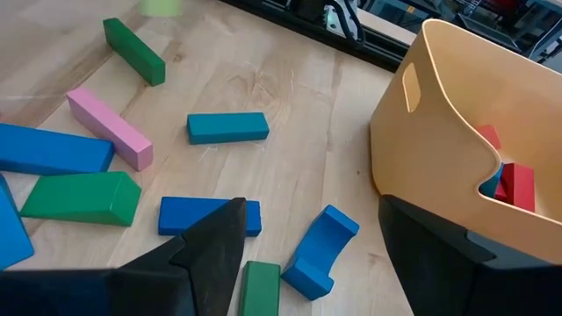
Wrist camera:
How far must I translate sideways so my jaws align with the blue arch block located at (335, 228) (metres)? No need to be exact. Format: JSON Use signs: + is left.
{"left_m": -0.03}

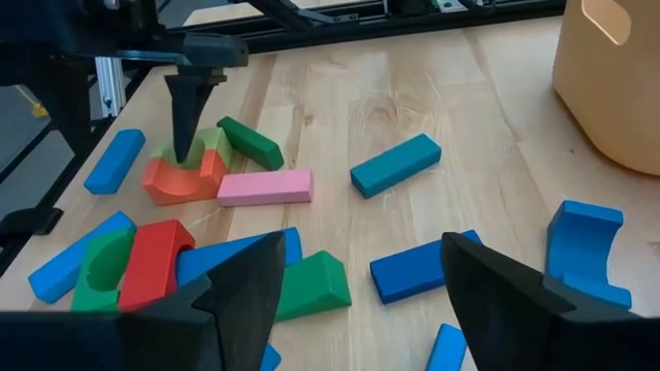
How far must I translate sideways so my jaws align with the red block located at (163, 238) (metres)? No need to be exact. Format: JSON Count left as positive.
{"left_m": 0.13}

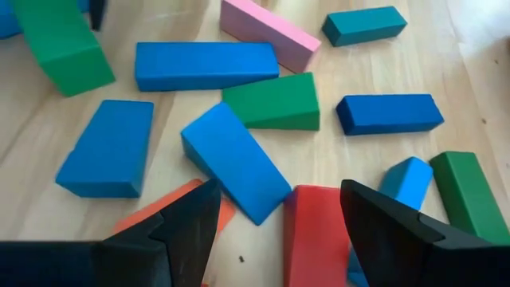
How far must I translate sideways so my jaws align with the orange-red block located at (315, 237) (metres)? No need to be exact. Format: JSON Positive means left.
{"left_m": -0.02}

